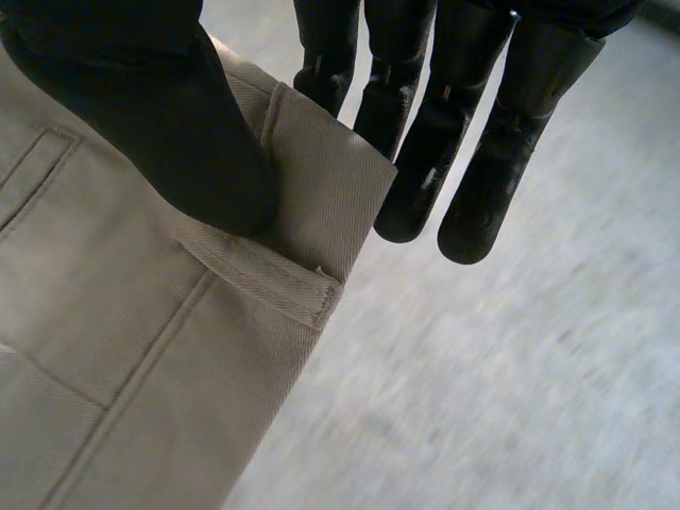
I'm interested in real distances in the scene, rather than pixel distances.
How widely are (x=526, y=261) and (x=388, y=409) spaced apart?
0.33 metres

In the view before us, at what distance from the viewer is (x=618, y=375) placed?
602 mm

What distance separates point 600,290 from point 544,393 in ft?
0.67

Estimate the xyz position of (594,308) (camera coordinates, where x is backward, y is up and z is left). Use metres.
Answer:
(-0.647, -0.089, -0.402)

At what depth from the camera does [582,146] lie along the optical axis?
0.79 meters

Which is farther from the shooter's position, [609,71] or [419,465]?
[609,71]

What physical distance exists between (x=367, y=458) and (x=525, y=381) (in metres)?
0.25

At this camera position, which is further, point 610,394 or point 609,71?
point 609,71

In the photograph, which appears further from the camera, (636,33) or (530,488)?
(636,33)

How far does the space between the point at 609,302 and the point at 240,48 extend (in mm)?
823

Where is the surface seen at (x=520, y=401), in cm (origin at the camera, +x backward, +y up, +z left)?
(-57.7, -20.8, -25.5)

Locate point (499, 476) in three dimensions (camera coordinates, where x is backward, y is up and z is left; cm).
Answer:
(-53.1, -28.8, -20.9)

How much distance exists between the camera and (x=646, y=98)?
2.797 ft

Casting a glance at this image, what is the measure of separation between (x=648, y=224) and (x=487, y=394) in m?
0.44

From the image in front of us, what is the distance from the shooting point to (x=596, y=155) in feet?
2.57

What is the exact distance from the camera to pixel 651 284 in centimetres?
67.0

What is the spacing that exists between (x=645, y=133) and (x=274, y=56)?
0.75 metres

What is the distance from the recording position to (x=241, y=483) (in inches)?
19.43

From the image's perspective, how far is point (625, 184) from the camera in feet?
2.48

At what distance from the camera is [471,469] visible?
0.53m

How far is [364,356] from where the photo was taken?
1.915 feet
